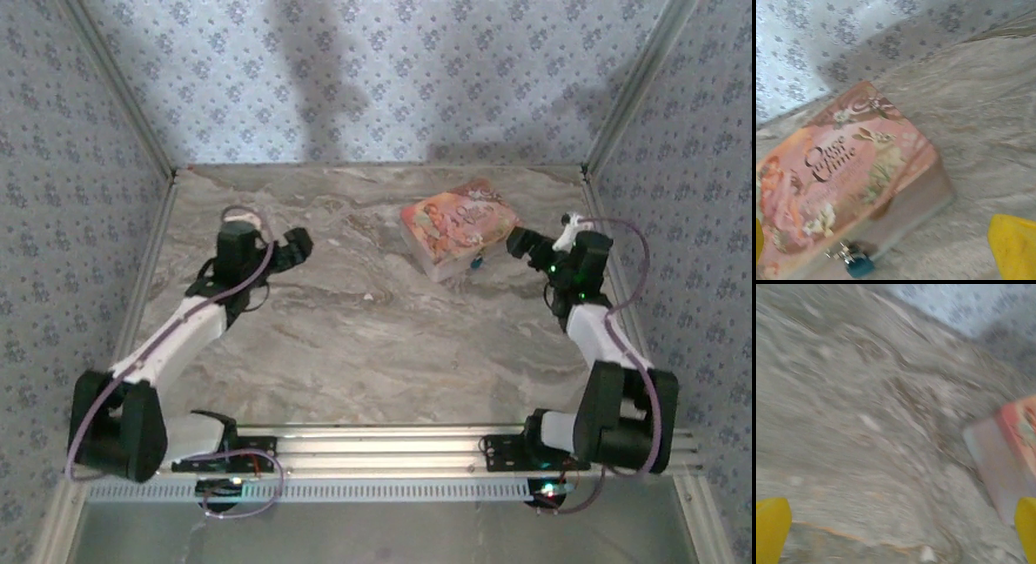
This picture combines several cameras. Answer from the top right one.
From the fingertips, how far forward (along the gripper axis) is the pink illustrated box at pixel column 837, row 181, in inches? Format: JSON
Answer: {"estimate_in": 4.8}
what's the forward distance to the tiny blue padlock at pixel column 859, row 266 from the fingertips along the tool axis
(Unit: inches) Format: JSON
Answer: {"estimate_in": 3.0}
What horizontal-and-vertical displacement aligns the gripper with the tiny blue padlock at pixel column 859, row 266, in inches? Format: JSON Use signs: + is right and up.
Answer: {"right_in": -0.6, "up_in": -5.2}
